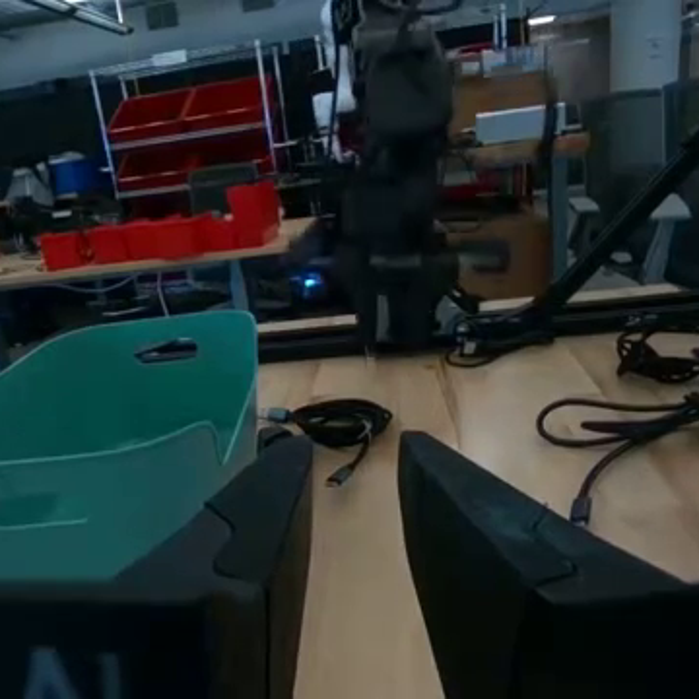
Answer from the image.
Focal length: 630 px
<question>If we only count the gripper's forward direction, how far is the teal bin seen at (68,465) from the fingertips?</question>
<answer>Around 7.0 inches</answer>
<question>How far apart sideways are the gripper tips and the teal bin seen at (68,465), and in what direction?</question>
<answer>5.1 inches left</answer>
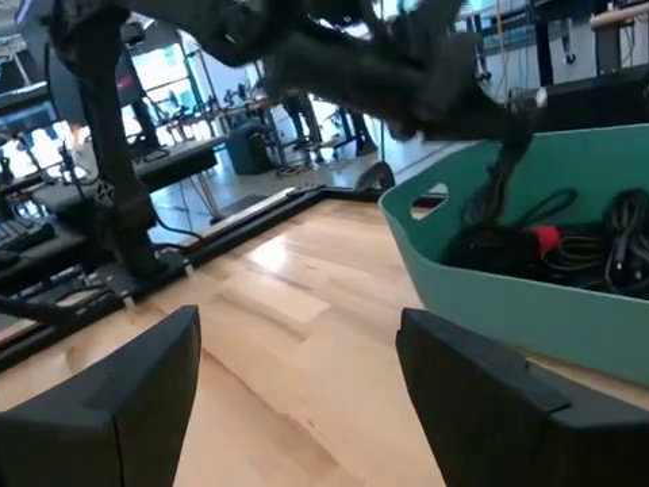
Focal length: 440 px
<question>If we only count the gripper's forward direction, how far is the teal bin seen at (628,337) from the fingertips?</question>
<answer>Around 5.2 inches</answer>
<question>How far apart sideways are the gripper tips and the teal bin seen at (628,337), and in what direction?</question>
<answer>8.2 inches right</answer>
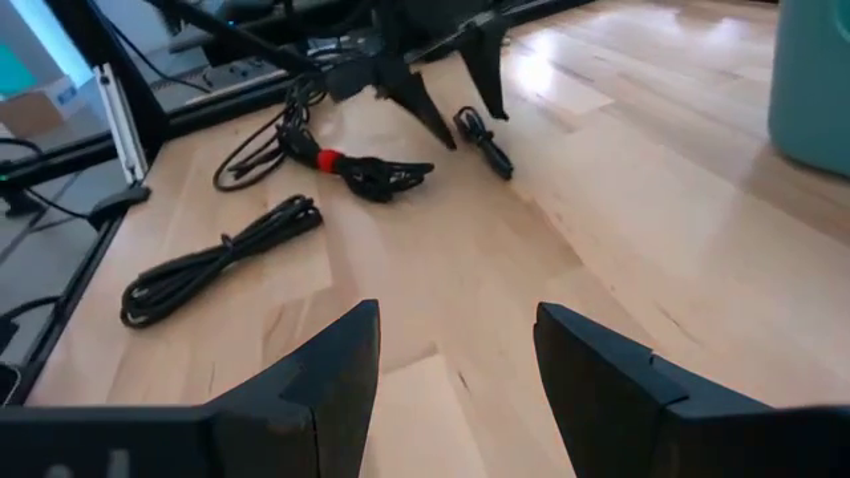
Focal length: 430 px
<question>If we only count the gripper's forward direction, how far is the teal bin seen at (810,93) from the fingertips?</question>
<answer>Around 6.1 inches</answer>
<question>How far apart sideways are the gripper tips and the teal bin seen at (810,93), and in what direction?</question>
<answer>8.1 inches right</answer>
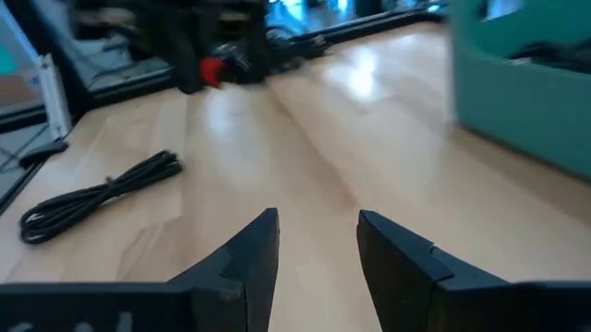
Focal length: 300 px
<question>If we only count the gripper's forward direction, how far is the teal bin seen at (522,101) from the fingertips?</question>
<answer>Around 5.6 inches</answer>
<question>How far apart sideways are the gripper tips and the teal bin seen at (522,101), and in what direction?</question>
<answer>6.6 inches right</answer>
